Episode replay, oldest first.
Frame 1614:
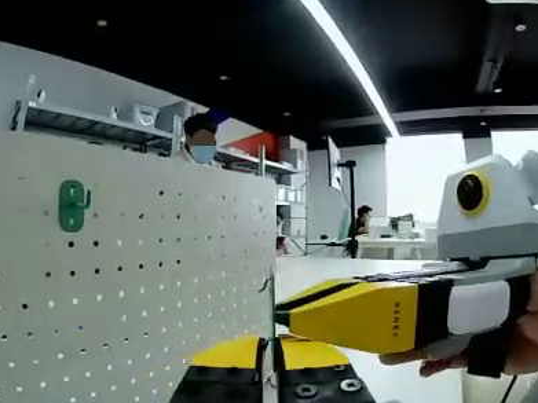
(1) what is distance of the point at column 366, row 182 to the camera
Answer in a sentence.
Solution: The range from the camera to the point at column 366, row 182 is 17.3 feet.
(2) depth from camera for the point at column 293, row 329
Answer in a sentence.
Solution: From the look of it, the point at column 293, row 329 is 0.3 feet from the camera.
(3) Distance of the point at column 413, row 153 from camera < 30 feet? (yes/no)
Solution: Yes.
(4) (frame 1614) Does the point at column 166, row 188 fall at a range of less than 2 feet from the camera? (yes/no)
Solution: Yes.
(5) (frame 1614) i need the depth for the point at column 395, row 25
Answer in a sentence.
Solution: From where the picture was taken, the point at column 395, row 25 is about 7.8 feet away.
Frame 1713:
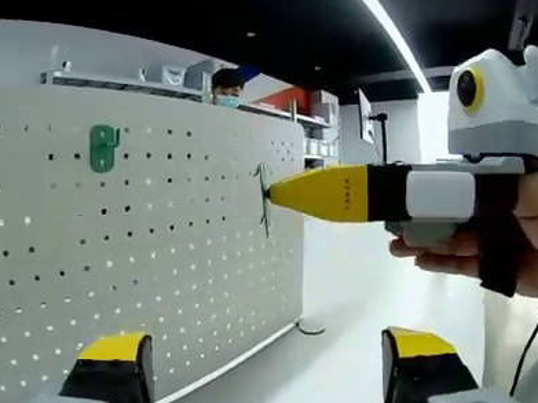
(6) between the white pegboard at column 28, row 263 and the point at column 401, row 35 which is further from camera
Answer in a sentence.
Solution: In terms of distance to the camera, between the white pegboard at column 28, row 263 and the point at column 401, row 35 the larger belongs to the point at column 401, row 35.
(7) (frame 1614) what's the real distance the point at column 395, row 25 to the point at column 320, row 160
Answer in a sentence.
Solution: distance from the point at column 395, row 25 to the point at column 320, row 160 is roughly 10.5 feet
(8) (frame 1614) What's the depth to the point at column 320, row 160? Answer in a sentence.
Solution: The picture puts the point at column 320, row 160 at a depth of 17.7 feet.
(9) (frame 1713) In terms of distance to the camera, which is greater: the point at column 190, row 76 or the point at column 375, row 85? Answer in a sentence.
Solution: Between the point at column 190, row 76 and the point at column 375, row 85, the greater distance from the camera belongs to the point at column 375, row 85.
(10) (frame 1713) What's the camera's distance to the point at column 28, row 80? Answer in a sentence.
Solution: The camera depth at the point at column 28, row 80 is 5.6 feet.
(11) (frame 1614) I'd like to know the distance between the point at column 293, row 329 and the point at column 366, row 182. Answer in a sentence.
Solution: As the crow flies, the point at column 293, row 329 to the point at column 366, row 182 is 18.0 feet.
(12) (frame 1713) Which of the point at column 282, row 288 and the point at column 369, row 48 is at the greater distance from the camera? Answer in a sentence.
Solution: Seen from the camera, of the point at column 282, row 288 and the point at column 369, row 48 the further one is the point at column 369, row 48.
